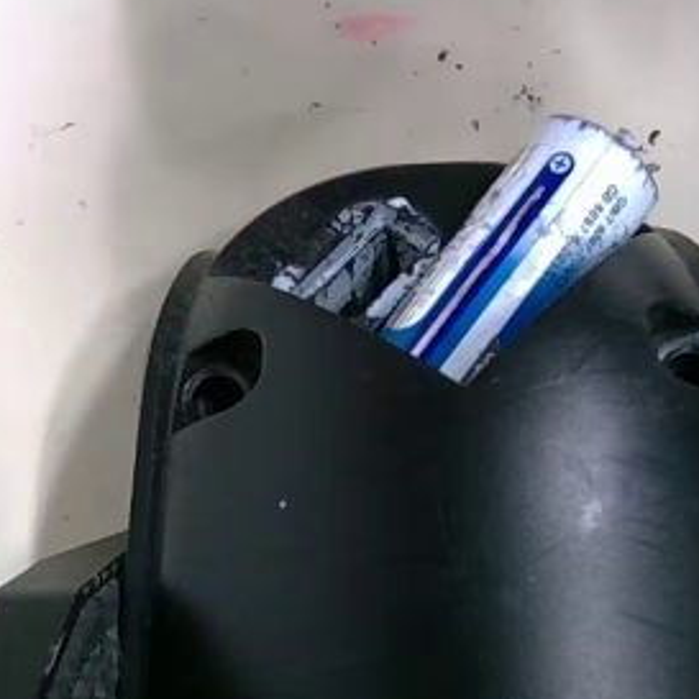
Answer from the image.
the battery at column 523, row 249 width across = 1 cm
